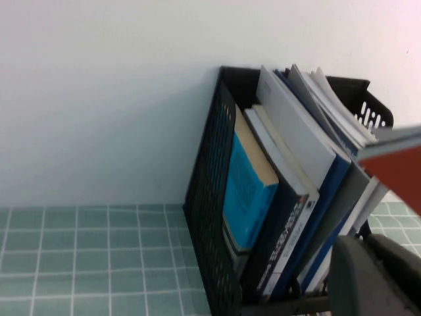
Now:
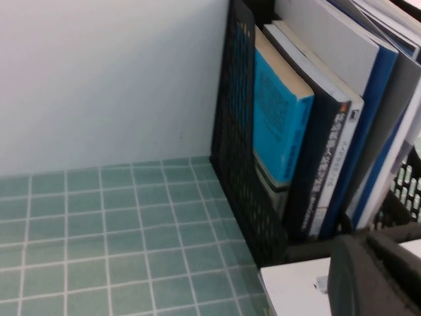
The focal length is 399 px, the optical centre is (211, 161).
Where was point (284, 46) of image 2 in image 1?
[259, 131]
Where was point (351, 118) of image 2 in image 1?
[307, 207]
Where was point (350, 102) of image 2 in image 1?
[307, 195]
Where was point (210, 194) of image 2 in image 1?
[179, 242]
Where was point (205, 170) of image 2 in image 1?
[176, 218]
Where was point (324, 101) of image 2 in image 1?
[287, 189]
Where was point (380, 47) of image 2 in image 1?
[337, 155]
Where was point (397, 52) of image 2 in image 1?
[350, 161]
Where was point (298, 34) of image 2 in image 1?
[272, 120]
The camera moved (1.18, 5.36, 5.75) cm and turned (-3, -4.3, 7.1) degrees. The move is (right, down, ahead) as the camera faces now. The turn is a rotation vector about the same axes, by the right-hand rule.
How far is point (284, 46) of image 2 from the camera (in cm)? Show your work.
Match in image 1: (259, 131)
Lens distortion: small
Without the rotation = (259, 131) rotated by (3, 4.3, -7.1) degrees = (285, 102)
Shift in y = 102 - 46 = 56 px
Pixels from centre = 102 - 161 = -59 px
Depth = (focal length · move down - pixels from centre · move ahead) / shift = (399 · 5.36 - (-59) · 5.75) / 56 = (2138.64 - (-339.25)) / 56 = 2477.89 / 56 = 44.2 cm
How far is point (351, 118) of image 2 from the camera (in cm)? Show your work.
Match in image 1: (307, 207)
Lens distortion: small
Without the rotation = (307, 207) rotated by (3, 4.3, -7.1) degrees = (343, 172)
Shift in y = 172 - 118 = 54 px
Pixels from centre = 172 - 161 = 11 px
Depth = (focal length · move down - pixels from centre · move ahead) / shift = (399 · 5.36 - 11 · 5.75) / 54 = (2138.64 - 63.25) / 54 = 2075.39 / 54 = 38.4 cm
